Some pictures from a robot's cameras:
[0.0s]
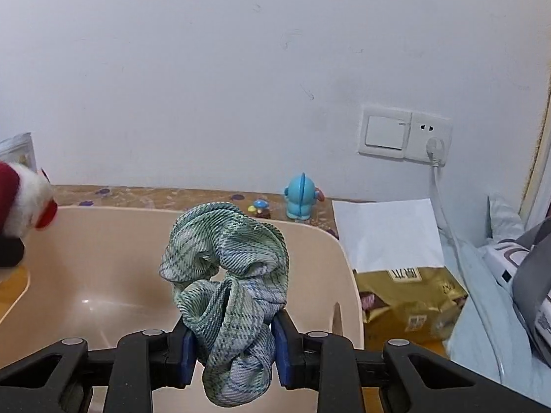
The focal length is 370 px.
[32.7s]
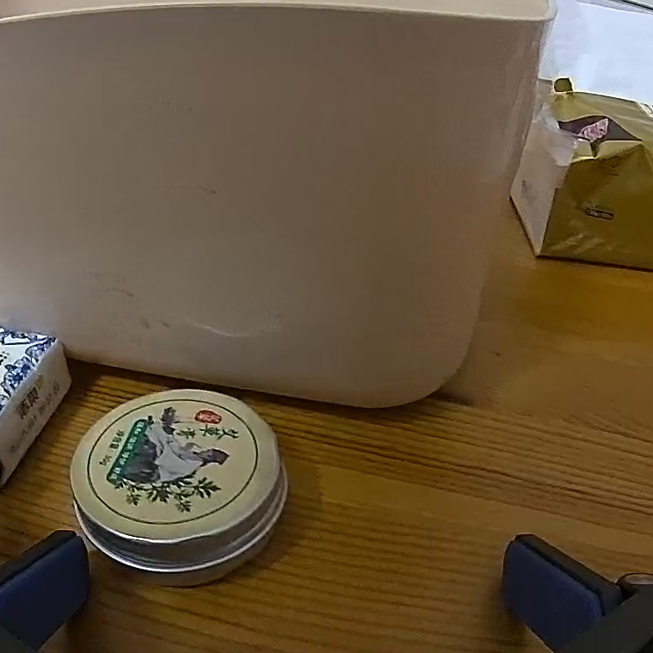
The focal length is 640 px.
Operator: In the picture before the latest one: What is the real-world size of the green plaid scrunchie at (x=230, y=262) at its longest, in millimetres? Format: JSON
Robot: {"value_mm": 69}
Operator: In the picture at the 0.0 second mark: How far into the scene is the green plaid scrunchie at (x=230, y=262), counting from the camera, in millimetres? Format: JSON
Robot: {"value_mm": 130}
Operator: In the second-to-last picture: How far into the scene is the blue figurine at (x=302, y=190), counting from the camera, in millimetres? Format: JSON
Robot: {"value_mm": 543}
